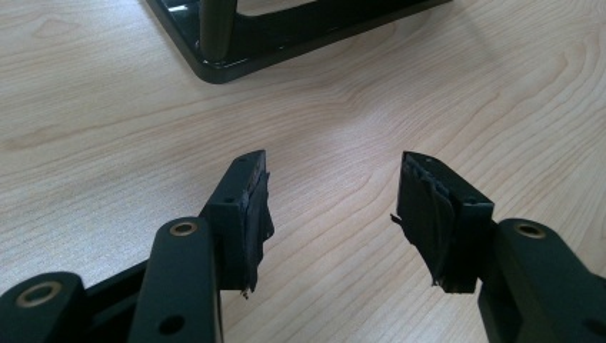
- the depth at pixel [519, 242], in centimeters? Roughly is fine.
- 6 cm from the camera.
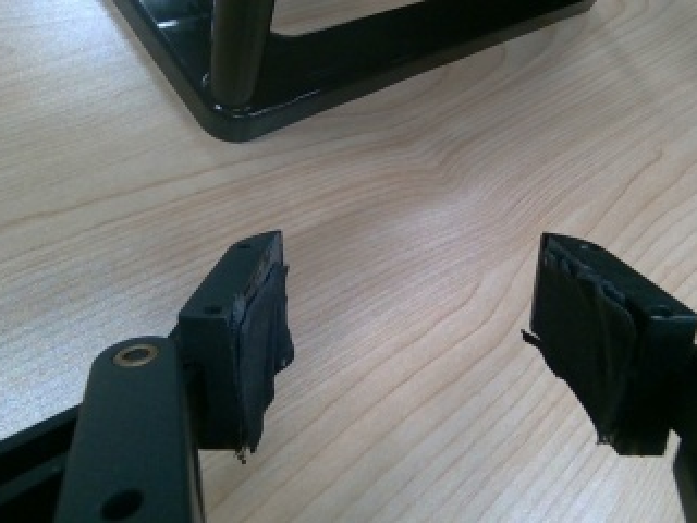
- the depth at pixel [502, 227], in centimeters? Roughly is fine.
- 19 cm from the camera.
